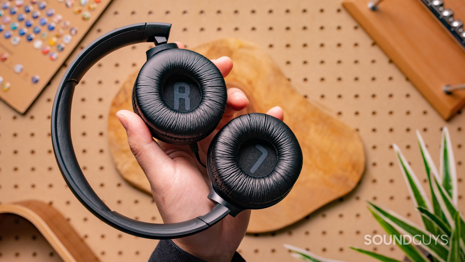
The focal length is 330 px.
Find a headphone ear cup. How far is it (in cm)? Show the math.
Position in the image: (180, 96)
Opposite edges: (155, 54), (204, 137)
Size in the image = sqrt((204 - 155)^2 + (137 - 54)^2) = 96 px
Physical size ≈ 7.1 cm
Distance from the camera = focal length * physical size / size in the image = 330 * 7.1 / 96 = 24.4 cm
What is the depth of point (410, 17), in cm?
44.1
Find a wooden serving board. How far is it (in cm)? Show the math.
Position in the image: (300, 114)
Opposite edges: (121, 86), (363, 168)
Size in the image = sqrt((363 - 121)^2 + (168 - 86)^2) = 256 px
Physical size ≈ 32.6 cm
Distance from the camera = focal length * physical size / size in the image = 330 * 32.6 / 256 = 42.0 cm
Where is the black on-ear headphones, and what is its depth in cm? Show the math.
Position in the image: (183, 121)
Opposite edges: (66, 71), (289, 188)
Size in the image = sqrt((289 - 66)^2 + (188 - 71)^2) = 252 px
Physical size ≈ 18.6 cm
Distance from the camera = focal length * physical size / size in the image = 330 * 18.6 / 252 = 24.4 cm
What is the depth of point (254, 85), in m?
0.423
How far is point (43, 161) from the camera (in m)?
0.450
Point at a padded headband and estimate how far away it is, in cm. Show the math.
Position in the image: (70, 154)
Opposite edges: (85, 48), (148, 236)
Size in the image = sqrt((148 - 85)^2 + (236 - 48)^2) = 198 px
Physical size ≈ 14.0 cm
Distance from the camera = focal length * physical size / size in the image = 330 * 14.0 / 198 = 23.3 cm
